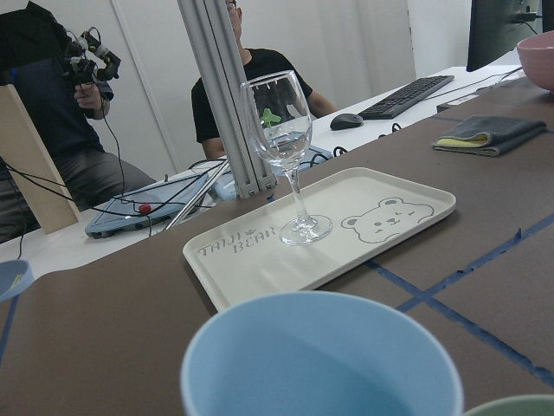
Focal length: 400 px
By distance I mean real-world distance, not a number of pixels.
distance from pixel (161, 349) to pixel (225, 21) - 0.453 meters
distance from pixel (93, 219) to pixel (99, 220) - 0.027 meters
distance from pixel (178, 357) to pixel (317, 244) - 0.204 meters
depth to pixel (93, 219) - 1.036 meters
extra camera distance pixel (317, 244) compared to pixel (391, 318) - 0.309 meters
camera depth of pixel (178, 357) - 0.377 meters
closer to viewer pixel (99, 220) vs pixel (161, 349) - pixel (161, 349)
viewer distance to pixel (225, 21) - 0.582 meters
